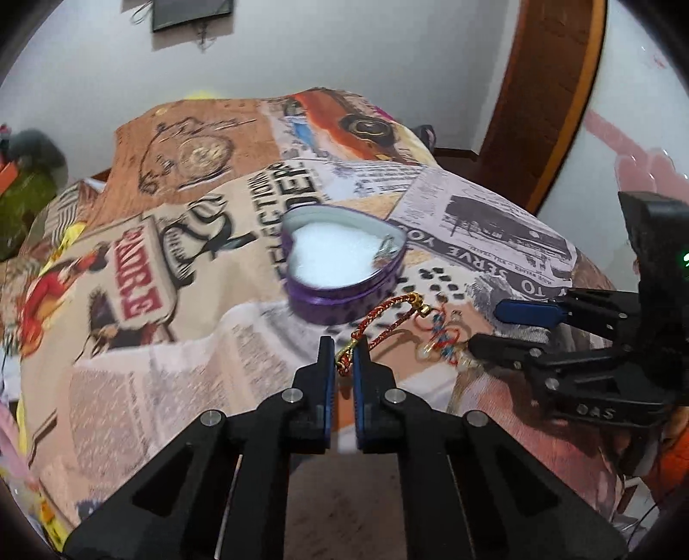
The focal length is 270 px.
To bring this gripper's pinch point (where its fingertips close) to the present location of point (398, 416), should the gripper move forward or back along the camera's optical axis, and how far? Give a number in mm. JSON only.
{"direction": "back", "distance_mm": 59}

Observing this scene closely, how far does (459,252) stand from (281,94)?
4.591 feet

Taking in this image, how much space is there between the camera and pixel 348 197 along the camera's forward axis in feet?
0.921

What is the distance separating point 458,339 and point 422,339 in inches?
1.11

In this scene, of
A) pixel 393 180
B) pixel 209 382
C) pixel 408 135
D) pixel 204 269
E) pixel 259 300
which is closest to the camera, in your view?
pixel 209 382

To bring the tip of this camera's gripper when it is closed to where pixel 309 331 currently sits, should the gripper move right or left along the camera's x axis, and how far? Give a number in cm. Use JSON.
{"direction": "left", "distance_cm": 2.3}

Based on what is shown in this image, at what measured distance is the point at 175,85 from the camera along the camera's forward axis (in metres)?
0.839

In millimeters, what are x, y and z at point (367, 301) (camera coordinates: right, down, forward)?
(14, 15, 172)

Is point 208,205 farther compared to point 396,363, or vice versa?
point 208,205

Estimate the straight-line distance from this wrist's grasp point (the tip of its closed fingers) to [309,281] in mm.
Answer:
56

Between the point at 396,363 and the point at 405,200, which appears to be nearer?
the point at 396,363

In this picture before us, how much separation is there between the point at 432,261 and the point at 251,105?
0.732 m

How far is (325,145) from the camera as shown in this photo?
1.787 ft

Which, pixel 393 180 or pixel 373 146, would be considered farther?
pixel 373 146

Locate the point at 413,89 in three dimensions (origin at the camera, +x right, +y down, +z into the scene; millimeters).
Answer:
(443, -1230, 1364)

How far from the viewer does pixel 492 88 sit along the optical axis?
4.733 ft

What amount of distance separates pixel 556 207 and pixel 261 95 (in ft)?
5.129

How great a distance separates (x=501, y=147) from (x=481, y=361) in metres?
2.134

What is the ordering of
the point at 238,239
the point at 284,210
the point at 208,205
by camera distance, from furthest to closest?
1. the point at 208,205
2. the point at 284,210
3. the point at 238,239

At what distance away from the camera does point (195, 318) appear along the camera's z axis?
0.574ft

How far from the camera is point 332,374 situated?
9.2cm

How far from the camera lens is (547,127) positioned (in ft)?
3.849

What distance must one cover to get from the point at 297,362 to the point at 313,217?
0.401 feet

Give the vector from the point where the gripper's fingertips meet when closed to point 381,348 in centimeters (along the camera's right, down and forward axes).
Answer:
(2.2, 0.9, 2.9)

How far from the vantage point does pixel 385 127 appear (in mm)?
636

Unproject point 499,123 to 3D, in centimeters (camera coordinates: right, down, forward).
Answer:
(119.4, -120.2, 154.1)

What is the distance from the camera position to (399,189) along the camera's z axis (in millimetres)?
306
